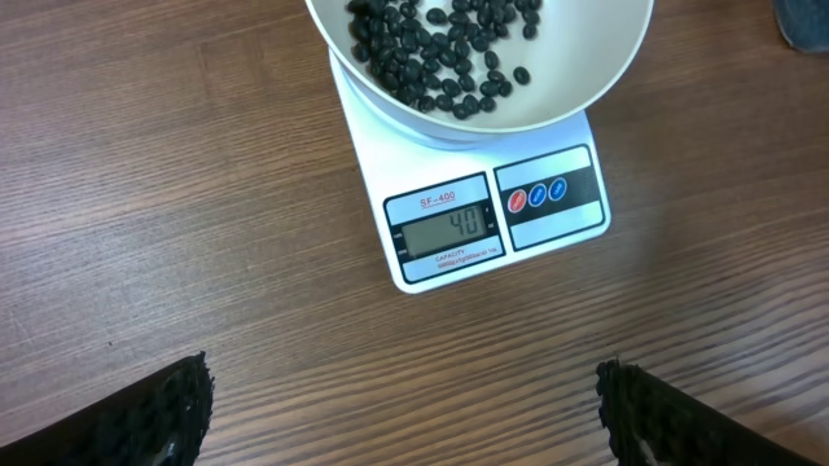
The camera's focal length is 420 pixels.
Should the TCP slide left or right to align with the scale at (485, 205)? Right!
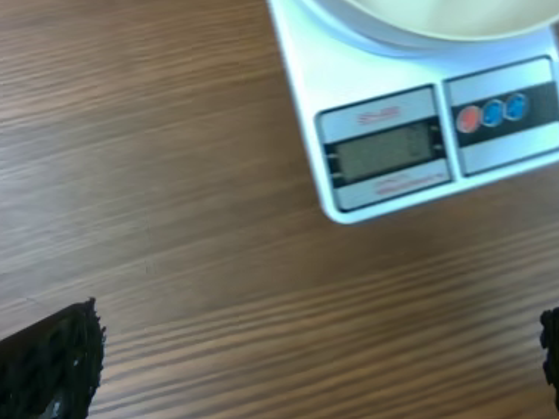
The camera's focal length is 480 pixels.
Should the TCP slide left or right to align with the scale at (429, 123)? Right!
